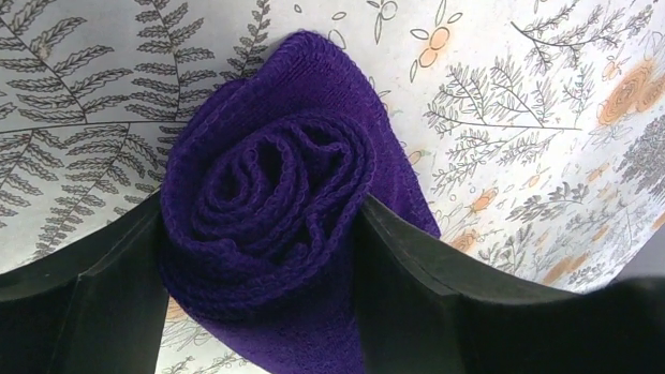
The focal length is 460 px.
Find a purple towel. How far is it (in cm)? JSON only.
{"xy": [286, 149], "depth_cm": 12.8}
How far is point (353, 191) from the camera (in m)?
0.126
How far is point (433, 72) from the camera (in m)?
0.182
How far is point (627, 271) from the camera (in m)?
0.630
